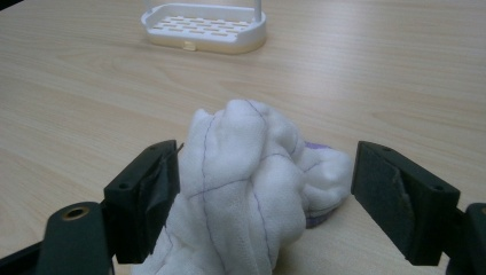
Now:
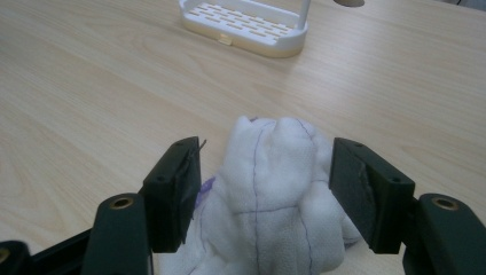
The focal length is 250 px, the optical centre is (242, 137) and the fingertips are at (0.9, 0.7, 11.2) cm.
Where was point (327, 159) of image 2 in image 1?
[284, 135]
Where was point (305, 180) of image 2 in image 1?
[254, 154]
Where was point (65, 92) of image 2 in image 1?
[40, 122]
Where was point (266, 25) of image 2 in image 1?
[227, 25]
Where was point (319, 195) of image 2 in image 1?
[273, 168]
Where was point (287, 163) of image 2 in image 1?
[234, 141]
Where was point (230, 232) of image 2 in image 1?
[188, 218]
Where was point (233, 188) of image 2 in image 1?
[185, 175]
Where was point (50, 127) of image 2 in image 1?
[26, 156]
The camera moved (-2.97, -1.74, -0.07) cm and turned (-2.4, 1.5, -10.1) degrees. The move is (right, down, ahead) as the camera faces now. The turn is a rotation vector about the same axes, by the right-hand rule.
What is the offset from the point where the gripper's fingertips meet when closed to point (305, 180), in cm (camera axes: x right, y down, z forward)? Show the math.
Match in image 1: (254, 154)
Lens distortion: small
With the camera's turn undone = (254, 154) rotated by (2.4, -1.5, 10.1) degrees = (245, 145)
Parallax in x = 245 - 305 = -60 px
Pixels from centre = 245 - 242 = 3 px
Depth = (focal length * move right - pixels from centre * move ahead) / parallax = (250 * (-2.97) - 3 * (-0.07)) / (-60) = (-742.5 - (-0.21)) / (-60) = -742.29 / (-60) = 12.4 cm
Right of the camera = (x - centre x) * depth / focal length = (305 - 242) * 12.4 / 250 = 3.1 cm
Down from the camera = (y - centre y) * depth / focal length = (180 - 137) * 12.4 / 250 = 2.1 cm
Offset = (right, down, depth) - fingertips = (3.1, 2.1, 12.4) - (0.9, 0.7, 11.2) = (2.2, 1.4, 1.2) cm
Between the fingers? maybe
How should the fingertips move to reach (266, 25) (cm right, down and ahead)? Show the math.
Match in image 1: (227, 25)
Lens distortion: small
With the camera's turn undone = (227, 25) rotated by (2.4, -1.5, 10.1) degrees = (241, 11)
Parallax in x = 241 - 266 = -25 px
Pixels from centre = 241 - 242 = -1 px
Depth = (focal length * move right - pixels from centre * move ahead) / parallax = (250 * (-2.97) - (-1) * (-0.07)) / (-25) = (-742.5 - 0.07) / (-25) = -742.57 / (-25) = 29.7 cm
Right of the camera = (x - centre x) * depth / focal length = (266 - 242) * 29.7 / 250 = 2.9 cm
Down from the camera = (y - centre y) * depth / focal length = (25 - 137) * 29.7 / 250 = -13.3 cm
Offset = (right, down, depth) - fingertips = (2.9, -13.3, 29.7) - (0.9, 0.7, 11.2) = (2.0, -14.0, 18.5) cm
Between the fingers? no
